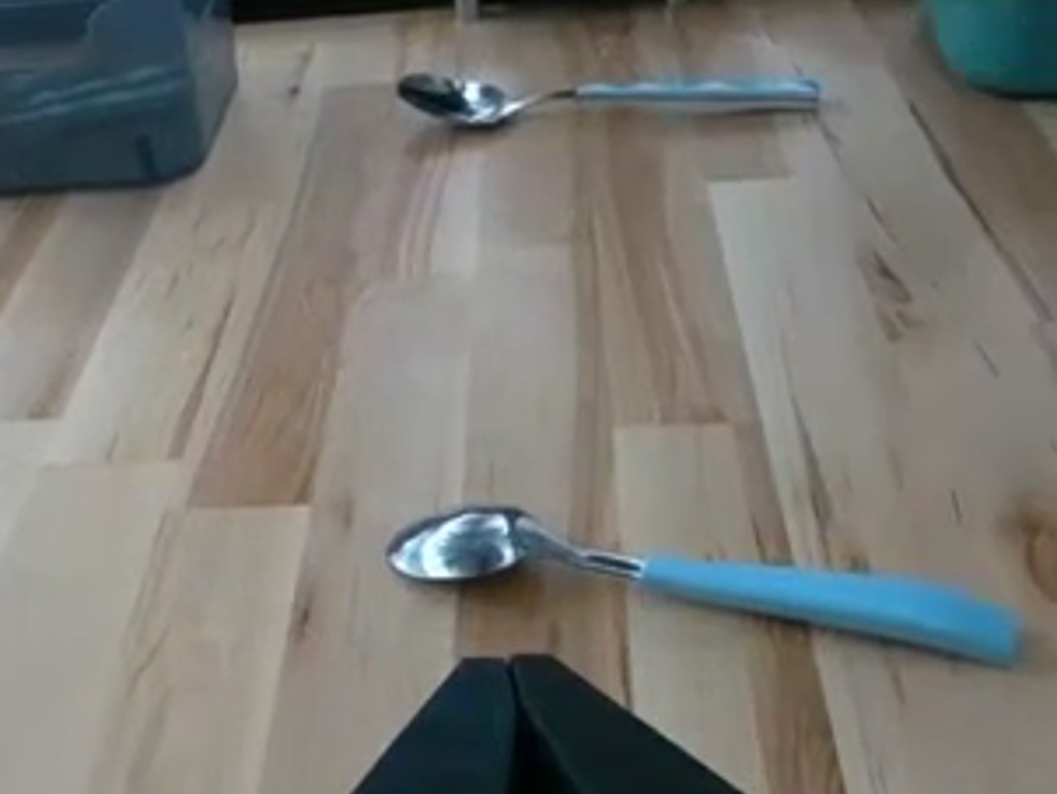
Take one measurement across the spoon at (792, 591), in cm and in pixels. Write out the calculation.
Real size ≈ 15.3 cm
Edges: (402, 535), (1015, 623)
Apparent size = √((1015 − 402)² + (623 − 535)²) = 619 px
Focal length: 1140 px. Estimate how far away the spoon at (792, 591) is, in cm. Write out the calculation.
Distance = focal length × real size / apparent size = 1140 × 15.3 / 619 = 28.2 cm
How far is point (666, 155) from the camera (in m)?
0.456
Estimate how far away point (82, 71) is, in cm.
45.7
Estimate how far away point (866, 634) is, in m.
0.275
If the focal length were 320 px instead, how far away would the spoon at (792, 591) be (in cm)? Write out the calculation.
Distance = focal length × real size / apparent size = 320 × 15.3 / 619 = 7.9 cm
